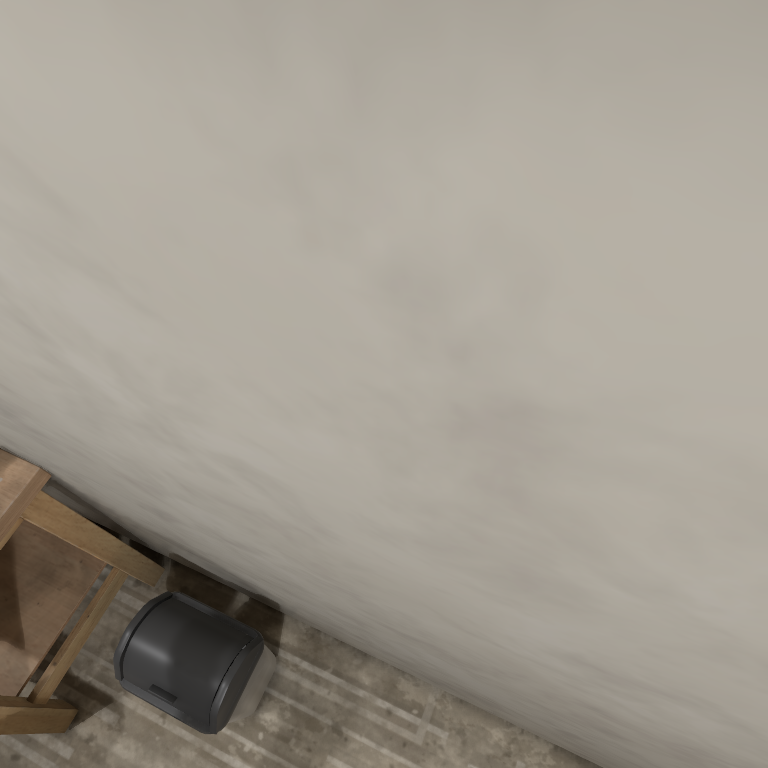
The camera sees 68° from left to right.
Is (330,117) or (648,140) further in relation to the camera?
(330,117)

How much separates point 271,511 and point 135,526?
1079 millimetres

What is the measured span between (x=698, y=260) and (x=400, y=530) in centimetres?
36.6

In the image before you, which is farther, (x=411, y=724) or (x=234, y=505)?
(x=411, y=724)

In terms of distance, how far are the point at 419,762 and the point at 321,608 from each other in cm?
78.4

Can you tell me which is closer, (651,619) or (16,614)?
(651,619)

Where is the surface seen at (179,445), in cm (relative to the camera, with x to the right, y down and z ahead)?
(-19.9, 6.0, 54.8)

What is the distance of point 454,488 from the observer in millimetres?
343

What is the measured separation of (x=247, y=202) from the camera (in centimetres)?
20.2

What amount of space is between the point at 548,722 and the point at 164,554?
4.445ft

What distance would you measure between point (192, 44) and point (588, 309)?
0.138 metres

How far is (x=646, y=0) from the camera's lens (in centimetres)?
10.5

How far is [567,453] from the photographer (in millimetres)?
253

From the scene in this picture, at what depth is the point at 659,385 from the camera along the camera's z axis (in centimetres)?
19.1

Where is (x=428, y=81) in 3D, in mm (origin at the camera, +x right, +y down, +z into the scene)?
(11, -73, 136)

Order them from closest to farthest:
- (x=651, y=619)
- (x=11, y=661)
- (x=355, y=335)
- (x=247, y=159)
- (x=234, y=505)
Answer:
1. (x=247, y=159)
2. (x=355, y=335)
3. (x=651, y=619)
4. (x=234, y=505)
5. (x=11, y=661)

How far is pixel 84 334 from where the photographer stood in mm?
394

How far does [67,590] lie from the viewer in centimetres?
172.6

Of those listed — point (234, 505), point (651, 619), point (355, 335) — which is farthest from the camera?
point (234, 505)

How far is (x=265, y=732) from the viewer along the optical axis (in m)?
1.725

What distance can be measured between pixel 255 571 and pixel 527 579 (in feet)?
2.917

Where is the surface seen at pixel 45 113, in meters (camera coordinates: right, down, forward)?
(-0.125, -0.100, 0.208)

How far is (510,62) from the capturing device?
0.408 ft
